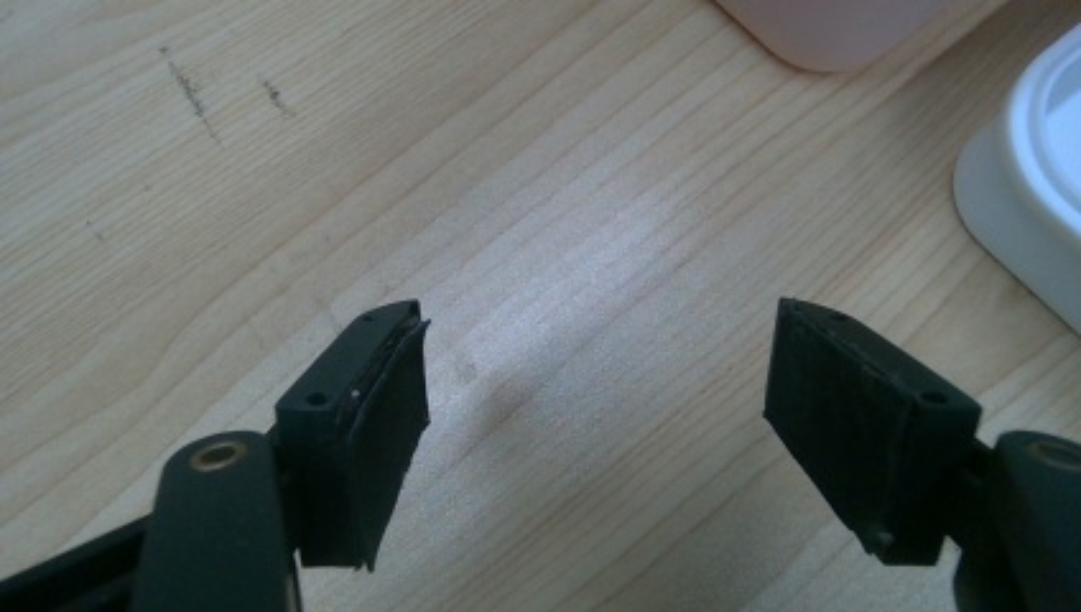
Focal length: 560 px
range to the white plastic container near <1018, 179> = 11cm
